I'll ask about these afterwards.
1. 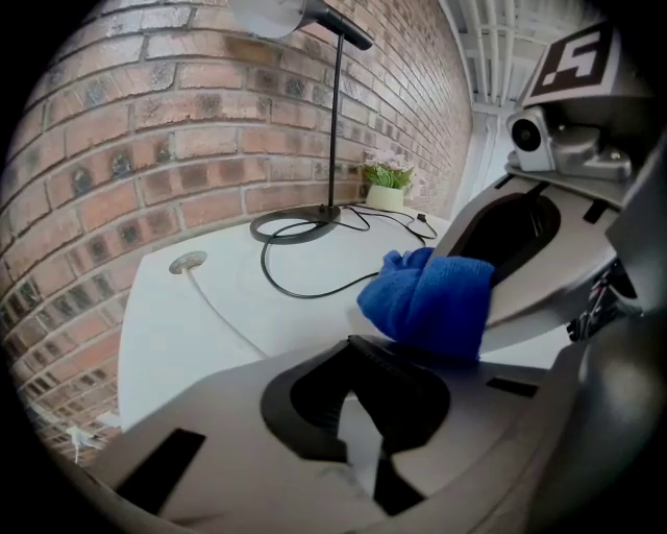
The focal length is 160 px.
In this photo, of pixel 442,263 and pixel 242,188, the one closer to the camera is pixel 442,263.
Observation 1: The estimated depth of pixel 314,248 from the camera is 233mm.
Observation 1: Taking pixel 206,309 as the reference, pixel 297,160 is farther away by 199mm.
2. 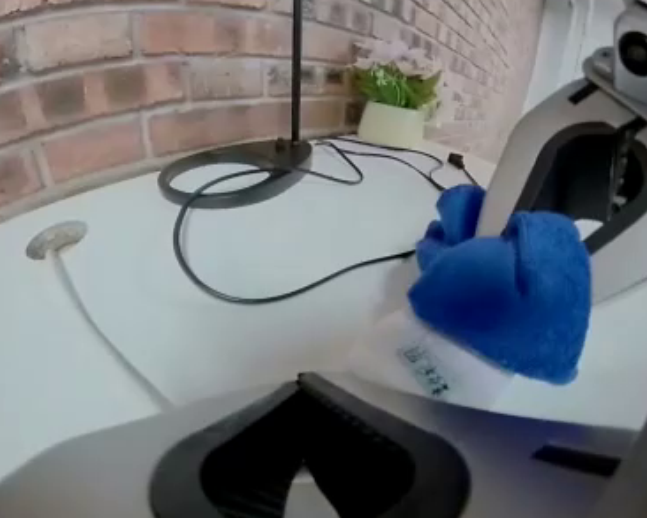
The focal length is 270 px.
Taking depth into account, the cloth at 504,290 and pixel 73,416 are 177mm apart.
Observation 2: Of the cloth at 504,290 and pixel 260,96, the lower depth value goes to the cloth at 504,290.
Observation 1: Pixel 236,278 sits 156mm from the camera.
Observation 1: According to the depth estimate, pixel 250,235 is 250mm from the camera.
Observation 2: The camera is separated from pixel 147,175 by 271mm.
